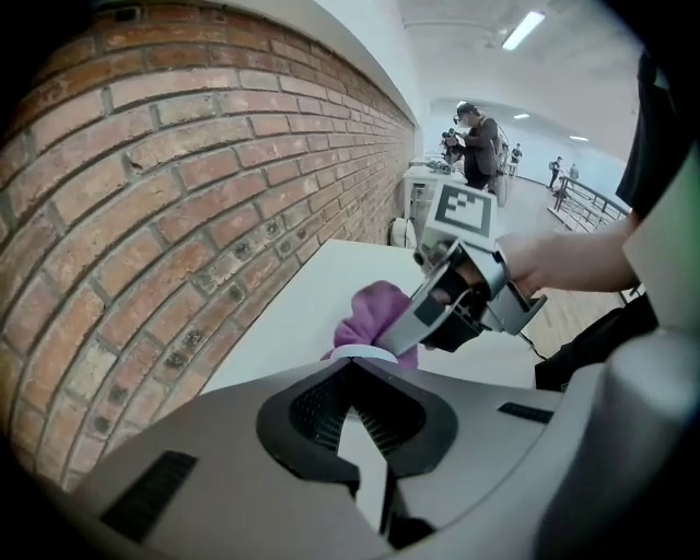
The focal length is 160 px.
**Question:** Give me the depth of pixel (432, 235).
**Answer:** approx. 14.7 cm

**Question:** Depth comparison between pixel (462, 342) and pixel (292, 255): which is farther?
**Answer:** pixel (292, 255)

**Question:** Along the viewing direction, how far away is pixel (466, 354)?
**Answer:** approx. 26.3 cm

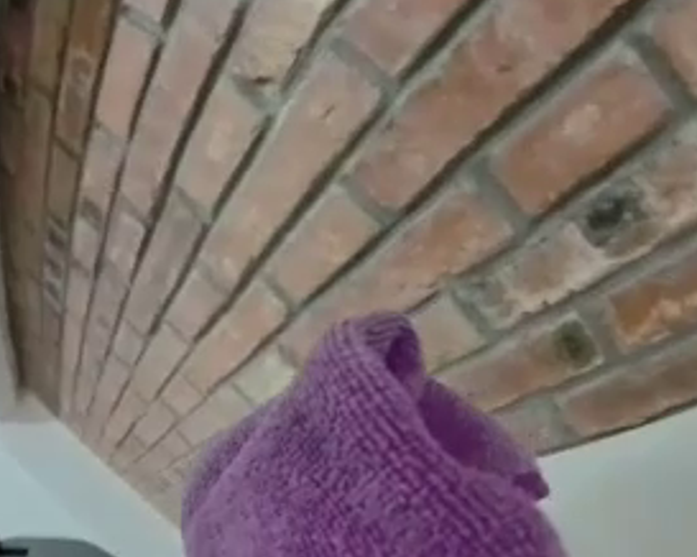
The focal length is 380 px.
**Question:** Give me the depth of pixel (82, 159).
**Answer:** approx. 36.9 cm

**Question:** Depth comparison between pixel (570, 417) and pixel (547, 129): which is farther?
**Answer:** pixel (570, 417)

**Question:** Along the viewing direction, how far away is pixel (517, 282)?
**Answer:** approx. 27.9 cm

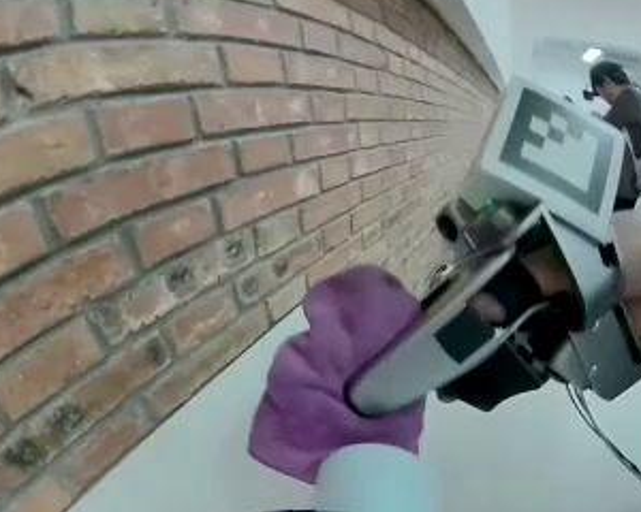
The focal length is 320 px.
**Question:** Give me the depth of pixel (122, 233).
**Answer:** approx. 30.0 cm

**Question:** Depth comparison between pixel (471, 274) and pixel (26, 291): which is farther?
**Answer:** pixel (26, 291)

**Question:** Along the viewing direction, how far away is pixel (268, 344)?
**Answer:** approx. 48.7 cm

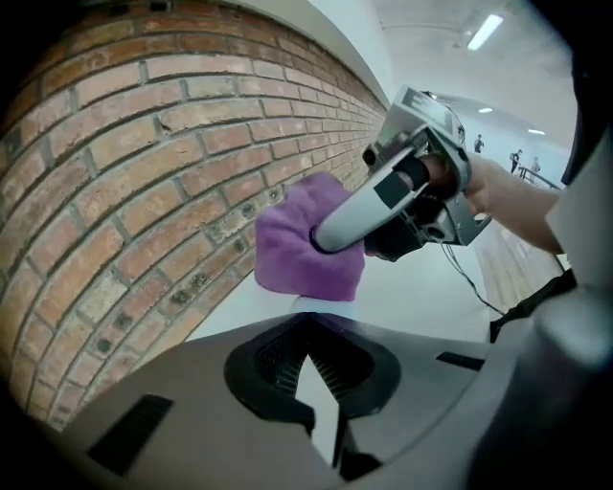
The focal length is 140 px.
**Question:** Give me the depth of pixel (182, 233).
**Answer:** approx. 22.7 cm

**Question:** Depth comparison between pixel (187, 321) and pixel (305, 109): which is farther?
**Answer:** pixel (305, 109)

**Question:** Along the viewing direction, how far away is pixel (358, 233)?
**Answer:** approx. 9.9 cm

